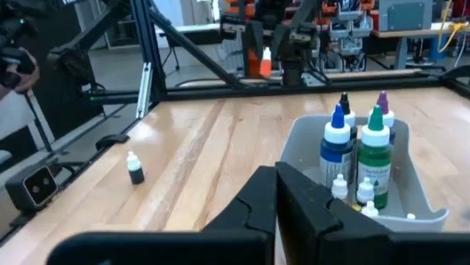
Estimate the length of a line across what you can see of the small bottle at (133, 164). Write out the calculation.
Physical span ≈ 5.0 cm
Endpoints: (130, 151), (139, 183)
Span in pixels = √((139 − 130)² + (183 − 151)²) = 33 px
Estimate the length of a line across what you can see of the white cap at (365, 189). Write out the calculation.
Physical span ≈ 2.6 cm
Endpoints: (365, 177), (365, 202)
Span in pixels = 202 − 177 = 25 px
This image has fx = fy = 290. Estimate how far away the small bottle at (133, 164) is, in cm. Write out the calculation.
Distance = focal length × physical span / span in pixels = 290 × 5.0 / 33 = 43.9 cm
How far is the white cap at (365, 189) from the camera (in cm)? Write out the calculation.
Distance = focal length × physical span / span in pixels = 290 × 2.6 / 25 = 30.2 cm
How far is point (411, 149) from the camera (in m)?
0.443
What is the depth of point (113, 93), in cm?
81.7
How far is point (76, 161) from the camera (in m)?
2.280
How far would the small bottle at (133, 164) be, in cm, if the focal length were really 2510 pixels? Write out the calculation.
Distance = focal length × physical span / span in pixels = 2510 × 5.0 / 33 = 380.3 cm
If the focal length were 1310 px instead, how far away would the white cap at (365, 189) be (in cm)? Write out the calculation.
Distance = focal length × physical span / span in pixels = 1310 × 2.6 / 25 = 136.2 cm
